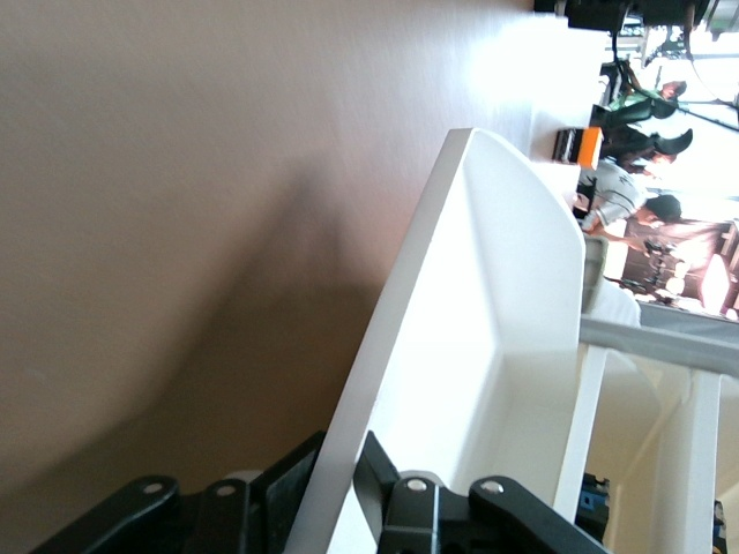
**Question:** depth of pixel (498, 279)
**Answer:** 29.9 cm

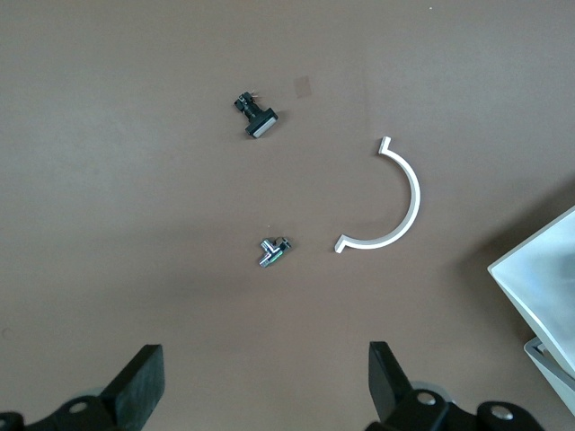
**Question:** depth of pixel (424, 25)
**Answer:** 50.5 cm

